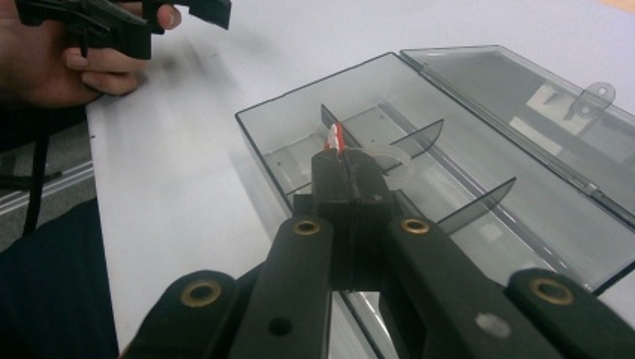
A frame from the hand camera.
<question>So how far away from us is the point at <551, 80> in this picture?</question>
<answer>26.7 centimetres</answer>
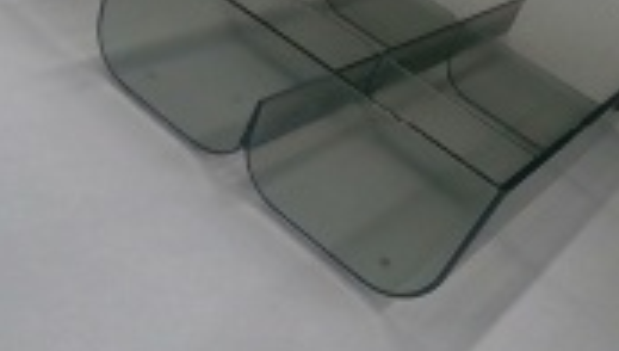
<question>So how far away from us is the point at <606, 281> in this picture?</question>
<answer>24.4 centimetres</answer>
